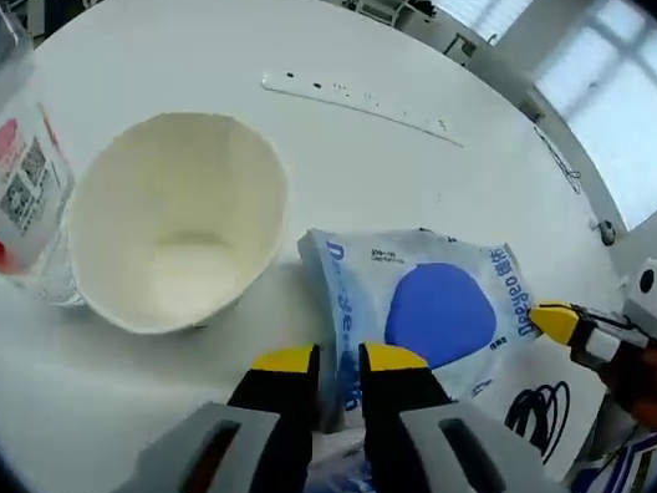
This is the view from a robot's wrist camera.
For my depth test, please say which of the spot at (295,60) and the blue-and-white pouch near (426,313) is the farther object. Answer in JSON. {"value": "spot at (295,60)"}
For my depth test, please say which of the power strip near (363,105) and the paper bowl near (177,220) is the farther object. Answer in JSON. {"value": "power strip"}
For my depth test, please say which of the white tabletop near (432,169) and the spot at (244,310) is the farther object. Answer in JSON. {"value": "white tabletop near (432,169)"}
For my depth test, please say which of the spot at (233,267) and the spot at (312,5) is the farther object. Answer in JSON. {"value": "spot at (312,5)"}
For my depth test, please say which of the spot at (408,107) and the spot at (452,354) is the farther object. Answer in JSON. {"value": "spot at (408,107)"}
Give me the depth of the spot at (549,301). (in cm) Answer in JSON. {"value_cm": 17.8}
